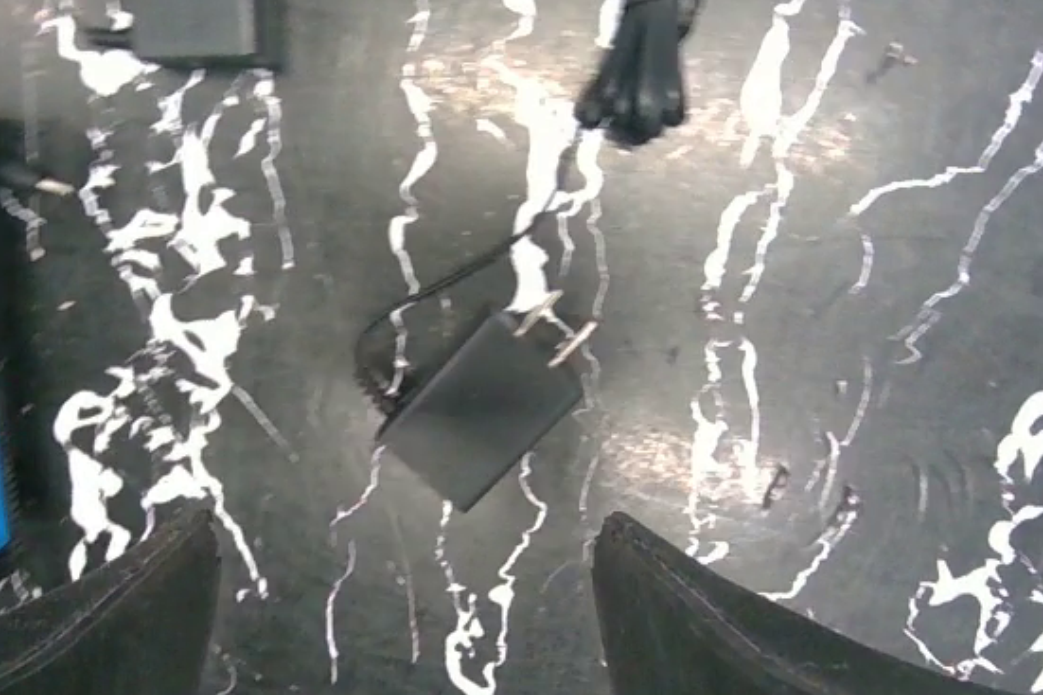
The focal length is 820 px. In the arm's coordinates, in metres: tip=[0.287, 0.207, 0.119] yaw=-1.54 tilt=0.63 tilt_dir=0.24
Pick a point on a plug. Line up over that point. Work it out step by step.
Plug: at (476, 415)
Where the gripper would land: (426, 415)
Gap right in the picture ~ 0.013 m
Gap up in the picture ~ 0.001 m
Picture right, in the arm's axes = (cos(yaw), sin(yaw)) = (cos(-1.54), sin(-1.54)) = (0.031, -1.000)
Picture up, in the arm's axes = (-sin(yaw), cos(yaw)) = (1.000, 0.031)
Move = gap right * picture right + gap up * picture up = 0.013 * (0.031, -1.000) + 0.001 * (1.000, 0.031) = (0.001, -0.013) m
Target = tip + move = (0.287, 0.207) + (0.001, -0.013) = (0.288, 0.194) m
Length of the move = sqrt(0.001**2 + (-0.013)**2) = 0.013 m
Already lined up (within 0.02 m)? 0.013 < 0.02, so yes
